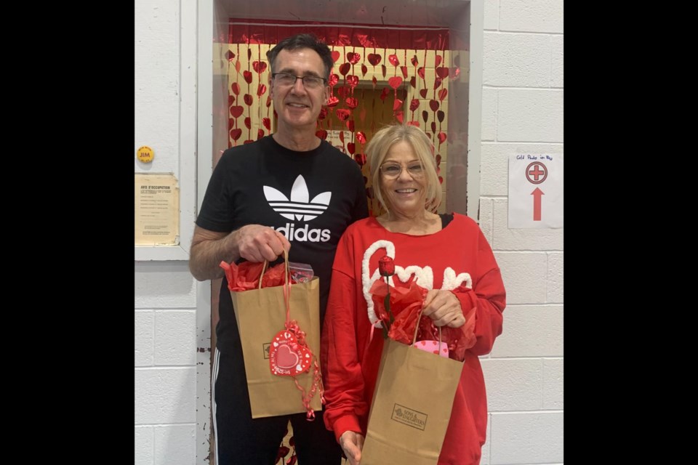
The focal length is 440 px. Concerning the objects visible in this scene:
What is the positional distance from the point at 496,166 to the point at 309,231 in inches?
36.1

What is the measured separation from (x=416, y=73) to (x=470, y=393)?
1.31 m

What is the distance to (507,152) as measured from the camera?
1.84 metres

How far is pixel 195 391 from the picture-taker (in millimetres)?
1760

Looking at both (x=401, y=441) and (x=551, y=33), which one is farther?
(x=551, y=33)

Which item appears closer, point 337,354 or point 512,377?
point 337,354

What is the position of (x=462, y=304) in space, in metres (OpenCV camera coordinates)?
(0.31, 0.20, 1.20)

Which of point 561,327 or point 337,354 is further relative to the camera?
point 561,327

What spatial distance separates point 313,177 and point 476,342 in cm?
71

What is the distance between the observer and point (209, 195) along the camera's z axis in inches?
55.8

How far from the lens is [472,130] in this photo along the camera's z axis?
71.4 inches

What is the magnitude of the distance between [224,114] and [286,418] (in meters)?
1.22

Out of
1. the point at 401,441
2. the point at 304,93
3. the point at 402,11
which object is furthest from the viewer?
the point at 402,11

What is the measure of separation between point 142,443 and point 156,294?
2.00 feet

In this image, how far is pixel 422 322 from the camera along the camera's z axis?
1195mm

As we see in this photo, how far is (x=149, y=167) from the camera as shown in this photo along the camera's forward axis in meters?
1.73

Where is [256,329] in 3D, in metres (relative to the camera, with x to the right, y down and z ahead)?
(-0.25, 0.27, 1.20)

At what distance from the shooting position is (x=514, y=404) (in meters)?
1.88

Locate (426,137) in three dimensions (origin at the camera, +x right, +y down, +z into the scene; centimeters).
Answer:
(24, -30, 137)

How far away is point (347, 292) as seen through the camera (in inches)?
50.7

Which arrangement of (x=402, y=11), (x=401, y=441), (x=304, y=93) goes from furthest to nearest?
(x=402, y=11)
(x=304, y=93)
(x=401, y=441)

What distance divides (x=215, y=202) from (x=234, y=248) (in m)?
0.23

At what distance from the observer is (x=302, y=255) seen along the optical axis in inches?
54.0
